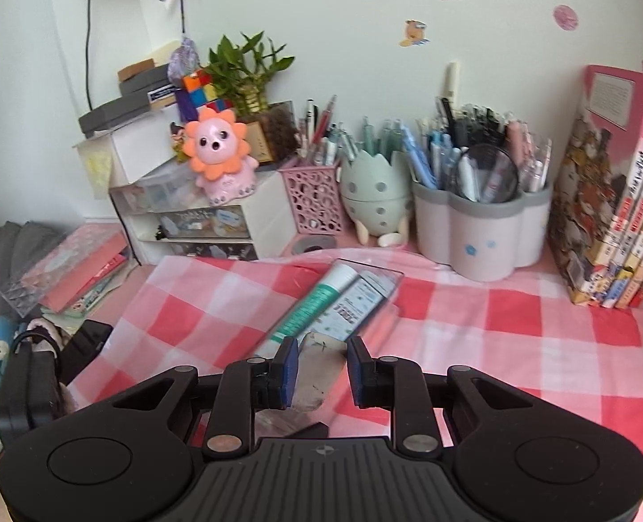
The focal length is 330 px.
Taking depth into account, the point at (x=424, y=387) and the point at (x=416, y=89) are 369mm apart.
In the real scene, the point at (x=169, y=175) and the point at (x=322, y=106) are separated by 211mm, point to point.
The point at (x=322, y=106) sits 403mm from the camera.
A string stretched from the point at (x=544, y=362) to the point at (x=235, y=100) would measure 440mm.
